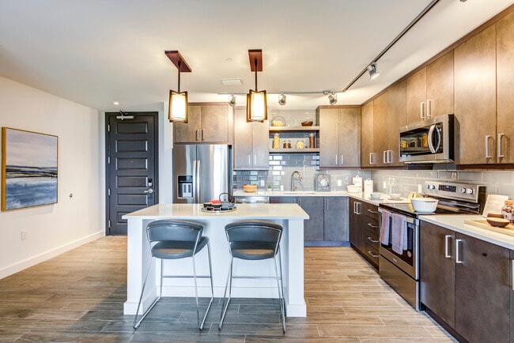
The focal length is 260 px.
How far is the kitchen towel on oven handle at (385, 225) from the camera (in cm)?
294.3
